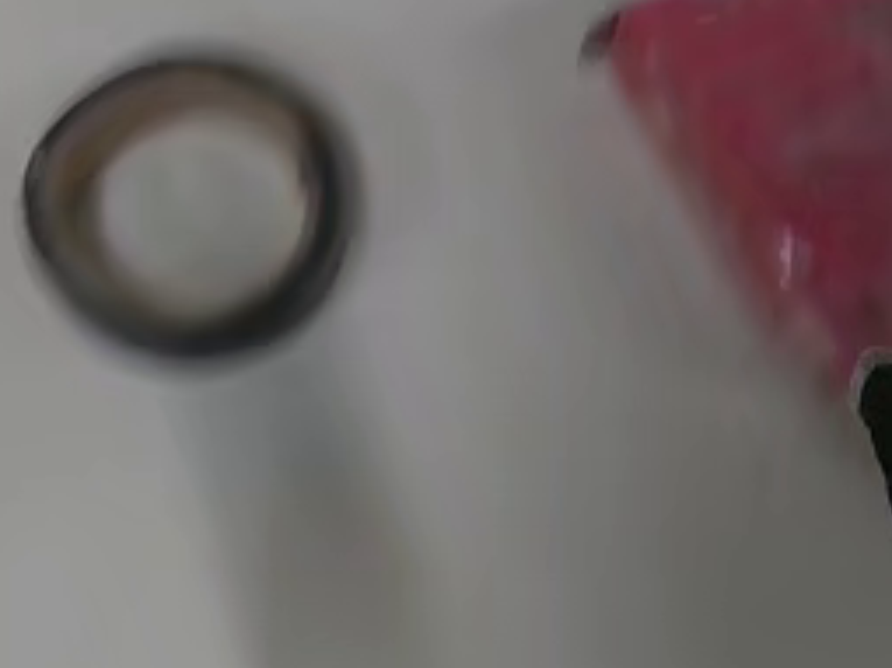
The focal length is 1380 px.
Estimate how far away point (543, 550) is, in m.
0.167
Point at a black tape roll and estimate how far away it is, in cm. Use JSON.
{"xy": [187, 82], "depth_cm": 19.3}
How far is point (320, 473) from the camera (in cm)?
17.4
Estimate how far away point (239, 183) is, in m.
0.190
